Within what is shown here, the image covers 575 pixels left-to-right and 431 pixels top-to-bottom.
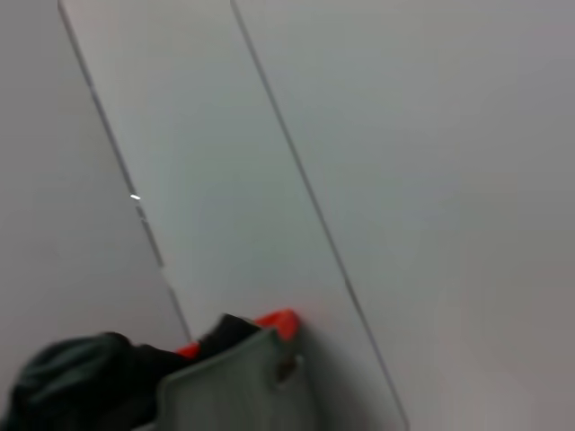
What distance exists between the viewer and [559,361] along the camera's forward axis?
0.484m

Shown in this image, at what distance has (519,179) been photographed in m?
0.471

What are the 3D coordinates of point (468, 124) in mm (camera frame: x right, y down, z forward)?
(157, -83, 490)

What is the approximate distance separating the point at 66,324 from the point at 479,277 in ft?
1.887

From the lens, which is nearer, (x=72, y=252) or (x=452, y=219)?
(x=452, y=219)

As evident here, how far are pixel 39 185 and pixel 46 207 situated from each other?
0.114ft

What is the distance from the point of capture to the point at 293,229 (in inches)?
26.19

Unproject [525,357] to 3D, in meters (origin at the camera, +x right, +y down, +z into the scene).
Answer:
(0.213, 0.130, 0.505)

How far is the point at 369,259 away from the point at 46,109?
0.557 m

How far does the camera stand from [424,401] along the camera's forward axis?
1.957 ft

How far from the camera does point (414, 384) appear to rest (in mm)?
601

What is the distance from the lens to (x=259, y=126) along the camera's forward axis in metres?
0.655

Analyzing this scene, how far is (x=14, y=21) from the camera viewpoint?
83.8cm

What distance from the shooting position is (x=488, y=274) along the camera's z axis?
1.674ft

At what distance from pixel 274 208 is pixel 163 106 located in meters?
0.237

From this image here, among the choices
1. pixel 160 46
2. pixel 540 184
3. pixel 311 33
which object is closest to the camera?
pixel 540 184

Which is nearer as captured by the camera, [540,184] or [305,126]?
[540,184]

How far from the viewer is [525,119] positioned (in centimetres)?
45.7

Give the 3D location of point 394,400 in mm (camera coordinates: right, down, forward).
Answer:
(118, 215, 638)

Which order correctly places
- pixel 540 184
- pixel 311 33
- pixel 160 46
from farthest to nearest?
pixel 160 46 → pixel 311 33 → pixel 540 184

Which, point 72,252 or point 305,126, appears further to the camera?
point 72,252

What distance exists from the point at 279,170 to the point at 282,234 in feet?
0.272

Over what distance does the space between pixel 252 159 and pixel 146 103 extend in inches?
8.78
